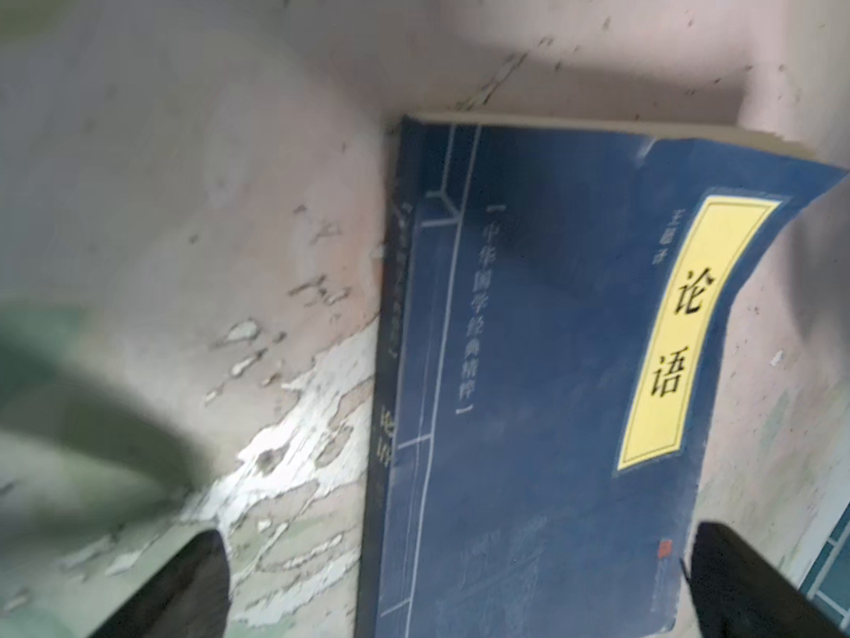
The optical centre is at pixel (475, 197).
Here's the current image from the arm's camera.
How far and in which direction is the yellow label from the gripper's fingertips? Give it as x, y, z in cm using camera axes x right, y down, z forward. 7.9, -5.8, 5.6
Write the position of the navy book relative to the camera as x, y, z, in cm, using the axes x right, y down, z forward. 2.8, -0.1, 12.1
